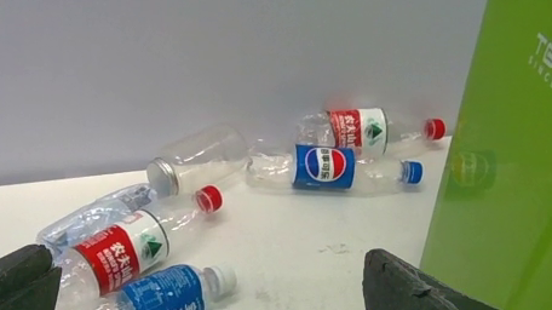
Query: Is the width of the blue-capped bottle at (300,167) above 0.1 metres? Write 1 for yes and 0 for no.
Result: 0
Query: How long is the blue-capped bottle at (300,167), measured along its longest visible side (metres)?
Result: 0.231 metres
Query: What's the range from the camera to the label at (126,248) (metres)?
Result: 0.544 metres
